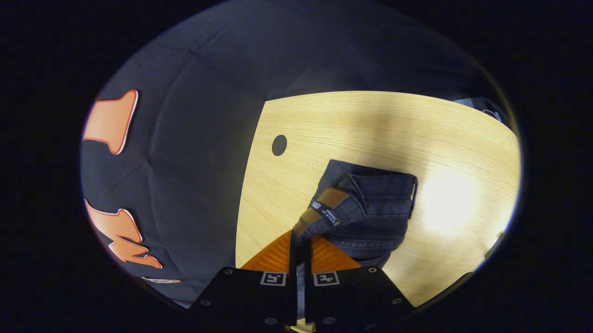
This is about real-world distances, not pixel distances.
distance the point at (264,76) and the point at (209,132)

22.0 cm

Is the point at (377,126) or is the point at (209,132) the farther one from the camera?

the point at (209,132)

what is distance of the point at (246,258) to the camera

43.4 cm

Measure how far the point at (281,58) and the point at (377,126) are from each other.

34.2 cm

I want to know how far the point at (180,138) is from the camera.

23.9 cm

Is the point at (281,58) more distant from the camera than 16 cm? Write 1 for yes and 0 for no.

1

